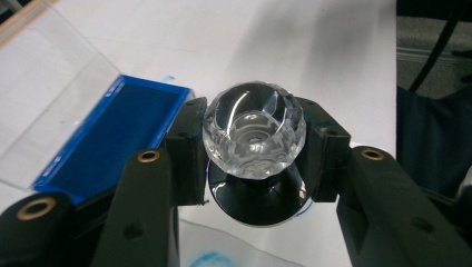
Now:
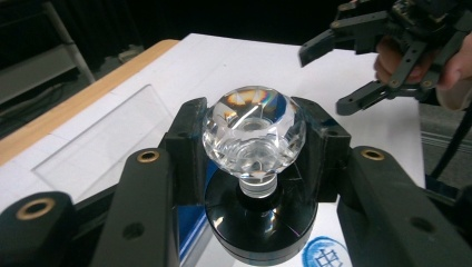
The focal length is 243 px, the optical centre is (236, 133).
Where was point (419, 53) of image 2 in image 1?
out of view
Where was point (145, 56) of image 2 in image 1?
out of view
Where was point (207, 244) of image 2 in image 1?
hidden
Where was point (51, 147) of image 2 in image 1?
out of view
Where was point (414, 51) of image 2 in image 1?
out of view
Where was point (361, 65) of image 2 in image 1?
out of view
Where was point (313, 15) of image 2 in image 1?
out of view
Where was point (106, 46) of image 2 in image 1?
out of view
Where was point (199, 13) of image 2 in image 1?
out of view
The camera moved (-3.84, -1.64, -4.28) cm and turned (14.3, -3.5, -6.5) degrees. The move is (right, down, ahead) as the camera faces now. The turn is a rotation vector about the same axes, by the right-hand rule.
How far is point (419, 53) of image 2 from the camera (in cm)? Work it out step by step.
In image 1: out of view, so can't triangulate
Depth by eye ≈ 19.9 cm
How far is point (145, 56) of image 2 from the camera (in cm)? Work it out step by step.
In image 1: out of view, so can't triangulate
Depth by eye ≈ 58.9 cm
